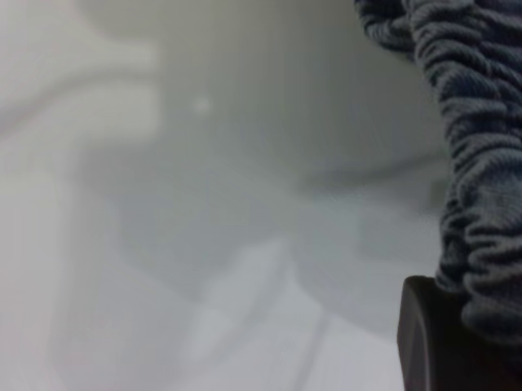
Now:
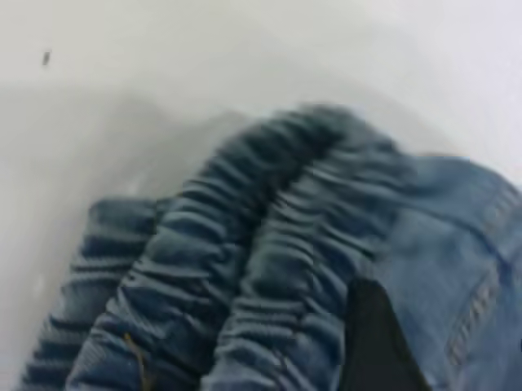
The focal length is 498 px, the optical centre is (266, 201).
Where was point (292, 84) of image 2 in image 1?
out of view
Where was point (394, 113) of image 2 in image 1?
out of view
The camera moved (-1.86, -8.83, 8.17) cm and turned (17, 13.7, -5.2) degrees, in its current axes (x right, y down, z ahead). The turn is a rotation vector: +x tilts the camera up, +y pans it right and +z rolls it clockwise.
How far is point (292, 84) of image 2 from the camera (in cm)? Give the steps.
In image 1: out of view, so can't triangulate
Depth by eye ≈ 17.4 cm
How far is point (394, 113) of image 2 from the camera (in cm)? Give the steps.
In image 1: out of view, so can't triangulate
Depth by eye ≈ 19.3 cm
